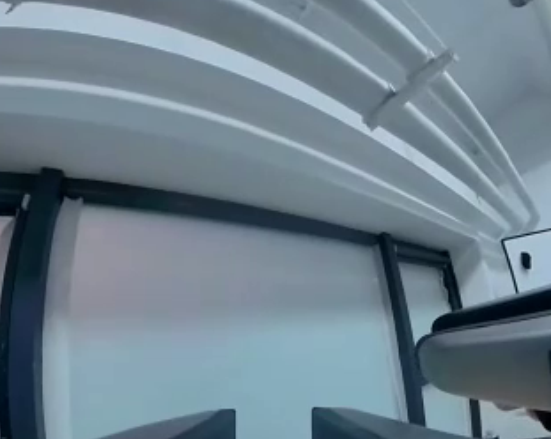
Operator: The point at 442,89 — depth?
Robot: The distance between the lens and the point at 442,89 is 35.5 in.
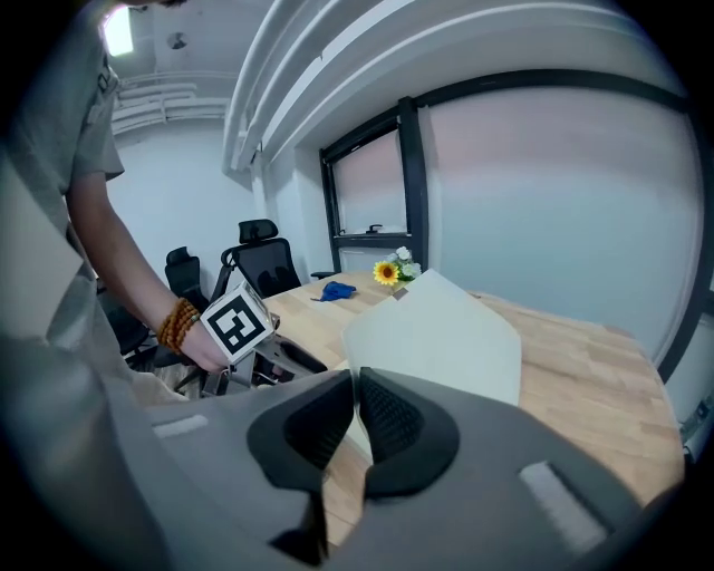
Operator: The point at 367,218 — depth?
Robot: The distance between the lens and the point at 367,218 is 50.9 in.
